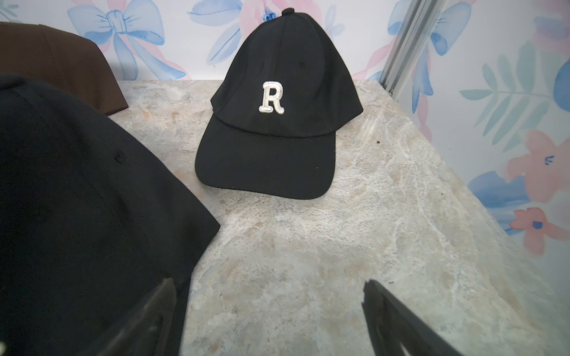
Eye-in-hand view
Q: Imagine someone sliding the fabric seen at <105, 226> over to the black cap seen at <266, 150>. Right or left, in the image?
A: right
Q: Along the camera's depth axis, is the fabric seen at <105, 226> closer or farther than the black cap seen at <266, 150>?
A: closer
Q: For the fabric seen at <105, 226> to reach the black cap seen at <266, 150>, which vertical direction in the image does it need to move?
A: up
